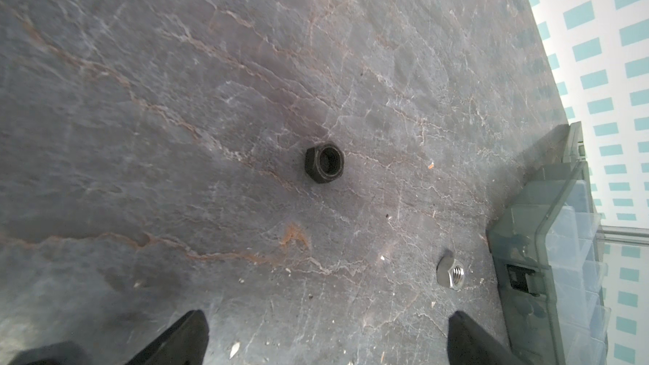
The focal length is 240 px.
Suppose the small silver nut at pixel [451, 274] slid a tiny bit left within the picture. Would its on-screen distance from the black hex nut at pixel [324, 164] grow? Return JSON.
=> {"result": "no"}
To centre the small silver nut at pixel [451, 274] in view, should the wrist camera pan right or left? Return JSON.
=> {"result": "right"}
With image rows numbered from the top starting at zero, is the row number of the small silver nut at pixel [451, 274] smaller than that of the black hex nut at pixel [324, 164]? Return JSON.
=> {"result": "no"}
